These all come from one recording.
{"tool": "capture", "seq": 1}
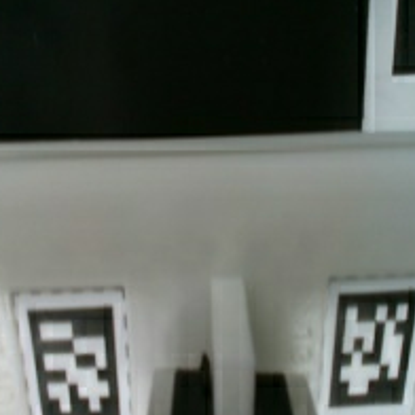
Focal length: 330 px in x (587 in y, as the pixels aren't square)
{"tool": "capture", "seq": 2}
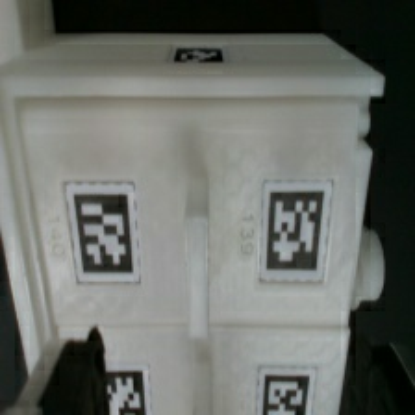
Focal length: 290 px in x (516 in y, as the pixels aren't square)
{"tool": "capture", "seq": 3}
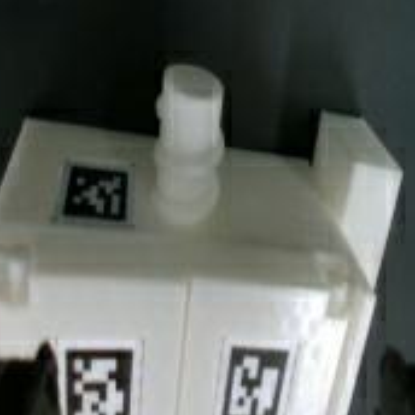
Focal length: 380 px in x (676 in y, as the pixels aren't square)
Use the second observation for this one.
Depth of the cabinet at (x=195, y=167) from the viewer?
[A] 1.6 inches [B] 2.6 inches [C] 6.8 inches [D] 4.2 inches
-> [D]
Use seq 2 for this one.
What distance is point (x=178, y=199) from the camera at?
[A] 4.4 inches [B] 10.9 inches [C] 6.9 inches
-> [A]
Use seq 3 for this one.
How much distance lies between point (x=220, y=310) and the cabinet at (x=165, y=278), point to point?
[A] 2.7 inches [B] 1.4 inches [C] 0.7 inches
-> [C]
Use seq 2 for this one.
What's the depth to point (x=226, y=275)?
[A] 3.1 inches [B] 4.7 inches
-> [B]
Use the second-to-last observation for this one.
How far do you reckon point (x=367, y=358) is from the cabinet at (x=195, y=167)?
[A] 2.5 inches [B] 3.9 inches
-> [A]
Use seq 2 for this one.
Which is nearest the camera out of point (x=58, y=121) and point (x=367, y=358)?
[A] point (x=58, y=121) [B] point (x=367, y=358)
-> [B]
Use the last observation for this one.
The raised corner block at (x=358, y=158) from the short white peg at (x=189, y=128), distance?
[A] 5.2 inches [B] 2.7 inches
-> [B]
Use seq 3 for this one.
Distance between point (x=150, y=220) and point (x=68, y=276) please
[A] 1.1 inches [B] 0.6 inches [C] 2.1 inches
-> [A]
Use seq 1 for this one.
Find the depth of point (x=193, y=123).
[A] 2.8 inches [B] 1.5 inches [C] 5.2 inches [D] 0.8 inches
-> [C]
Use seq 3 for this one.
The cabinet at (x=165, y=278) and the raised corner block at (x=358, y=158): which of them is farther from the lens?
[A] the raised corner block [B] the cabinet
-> [A]
